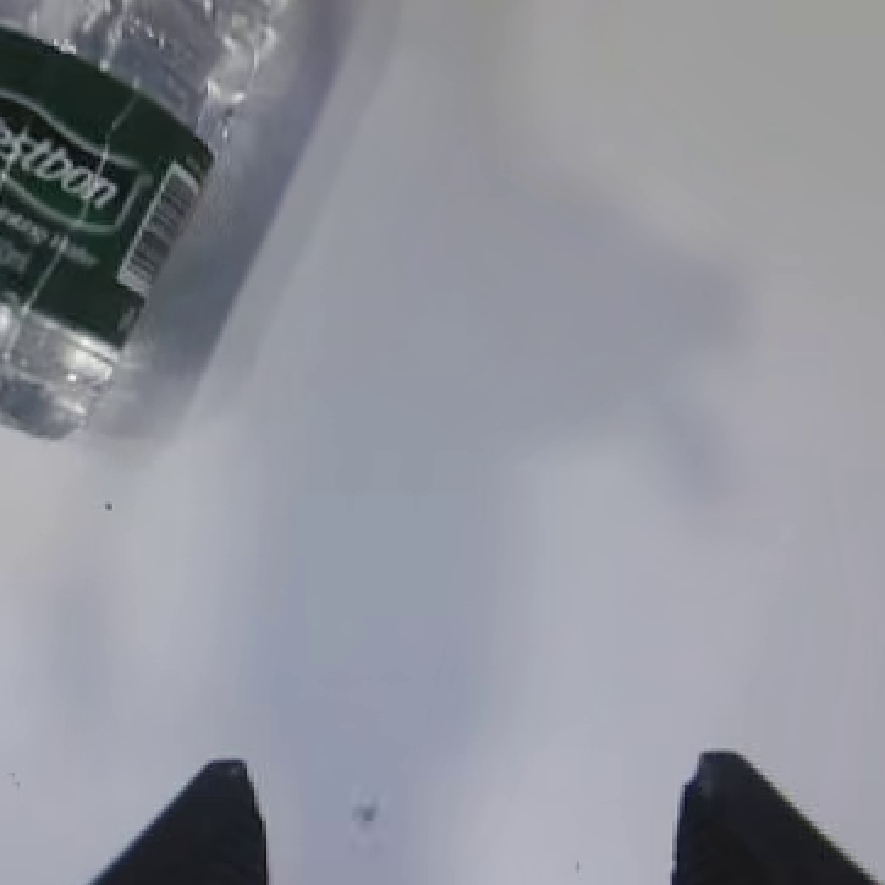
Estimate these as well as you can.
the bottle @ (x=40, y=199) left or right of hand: Left
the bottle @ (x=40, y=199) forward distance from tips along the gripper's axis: 176 mm
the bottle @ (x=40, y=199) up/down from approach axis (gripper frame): Up by 32 mm
